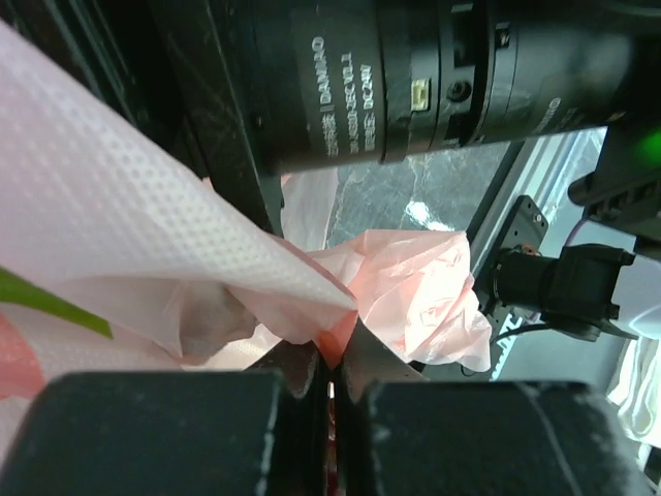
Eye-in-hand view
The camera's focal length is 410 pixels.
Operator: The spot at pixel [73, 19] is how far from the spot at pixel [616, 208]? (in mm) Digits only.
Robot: 131
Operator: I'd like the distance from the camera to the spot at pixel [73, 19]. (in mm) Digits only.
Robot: 60
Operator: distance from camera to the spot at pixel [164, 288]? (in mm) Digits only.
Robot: 99
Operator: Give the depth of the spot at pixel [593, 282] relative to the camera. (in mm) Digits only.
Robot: 359
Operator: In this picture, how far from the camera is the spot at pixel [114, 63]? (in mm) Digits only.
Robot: 68
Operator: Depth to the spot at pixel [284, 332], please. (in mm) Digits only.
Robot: 100
